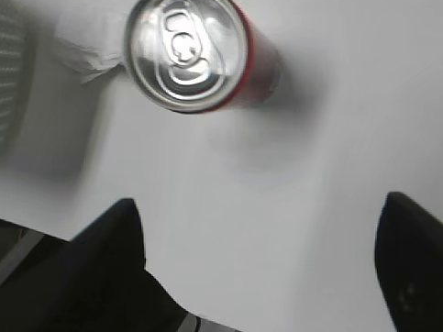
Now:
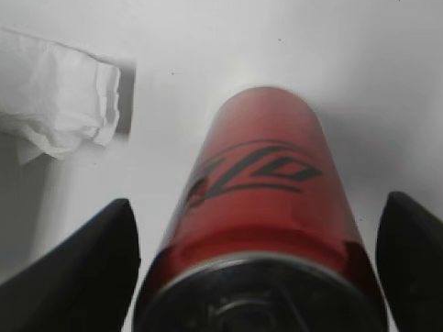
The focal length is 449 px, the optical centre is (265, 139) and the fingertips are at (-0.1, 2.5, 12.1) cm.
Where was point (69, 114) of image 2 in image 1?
[113, 47]
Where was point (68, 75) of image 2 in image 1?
[113, 27]
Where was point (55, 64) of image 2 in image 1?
[106, 22]
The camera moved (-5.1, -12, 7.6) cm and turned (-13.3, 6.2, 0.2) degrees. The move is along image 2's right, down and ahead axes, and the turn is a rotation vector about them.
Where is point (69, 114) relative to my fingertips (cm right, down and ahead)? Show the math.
In image 1: (113, 47)
Lens distortion: small
Without the rotation = (113, 47) rotated by (13.3, -6.2, -0.2) degrees = (40, -76)
Shift in y = -76 - 114 = -190 px
Pixels from centre = -76 - 139 = -215 px
Depth = (focal length · move down - pixels from centre · move ahead) / shift = (449 · (-12) - (-215) · 7.6) / (-190) = (-5388 - (-1634)) / (-190) = -3754 / (-190) = 19.8 cm
Right of the camera = (x - centre x) · depth / focal length = (69 - 265) · 19.8 / 449 = -8.6 cm
Down from the camera = (y - centre y) · depth / focal length = (114 - 139) · 19.8 / 449 = -1.1 cm
Offset = (right, down, depth) - fingertips = (-8.6, -1.1, 19.8) - (-0.1, 2.5, 12.1) = (-8.5, -3.6, 7.7) cm
Between the fingers? no
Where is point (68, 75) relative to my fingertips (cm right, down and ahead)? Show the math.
In image 1: (113, 27)
Lens distortion: small
Without the rotation = (113, 27) rotated by (13.3, -6.2, -0.2) degrees = (38, -101)
Shift in y = -101 - 75 = -176 px
Pixels from centre = -101 - 139 = -240 px
Depth = (focal length · move down - pixels from centre · move ahead) / shift = (449 · (-12) - (-240) · 7.6) / (-176) = (-5388 - (-1824)) / (-176) = -3564 / (-176) = 20.2 cm
Right of the camera = (x - centre x) · depth / focal length = (68 - 265) · 20.2 / 449 = -8.9 cm
Down from the camera = (y - centre y) · depth / focal length = (75 - 139) · 20.2 / 449 = -2.9 cm
Offset = (right, down, depth) - fingertips = (-8.9, -2.9, 20.2) - (-0.1, 2.5, 12.1) = (-8.8, -5.4, 8.1) cm
Between the fingers? no
